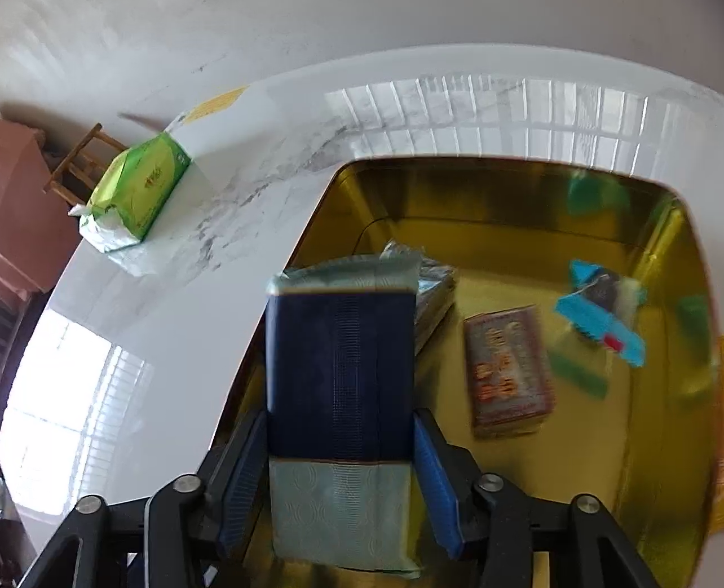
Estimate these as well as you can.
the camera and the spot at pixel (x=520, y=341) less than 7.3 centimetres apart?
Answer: no
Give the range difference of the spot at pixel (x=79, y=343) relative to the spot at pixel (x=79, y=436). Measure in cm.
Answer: 6.7
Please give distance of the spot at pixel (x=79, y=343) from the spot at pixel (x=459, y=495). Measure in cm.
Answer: 38.7
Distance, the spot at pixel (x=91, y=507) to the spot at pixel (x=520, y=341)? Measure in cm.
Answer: 14.9
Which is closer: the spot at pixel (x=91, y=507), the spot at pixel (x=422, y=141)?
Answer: spot at pixel (x=91, y=507)
